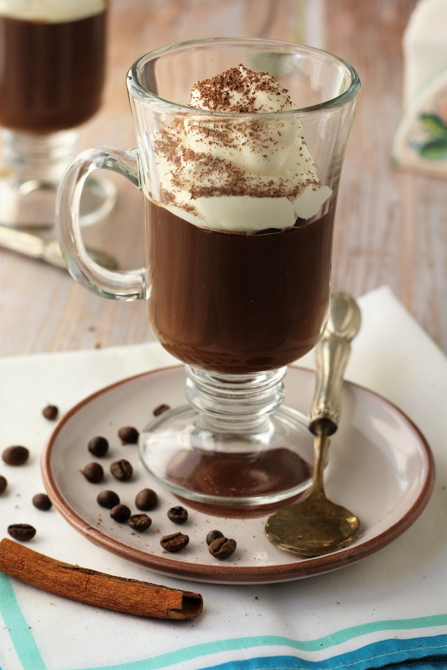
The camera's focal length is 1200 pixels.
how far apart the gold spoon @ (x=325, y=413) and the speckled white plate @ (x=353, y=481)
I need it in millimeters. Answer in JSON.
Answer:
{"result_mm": 31}
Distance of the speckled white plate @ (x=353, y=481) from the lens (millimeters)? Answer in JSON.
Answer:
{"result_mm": 419}
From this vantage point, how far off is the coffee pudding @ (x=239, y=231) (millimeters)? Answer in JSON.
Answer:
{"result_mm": 375}
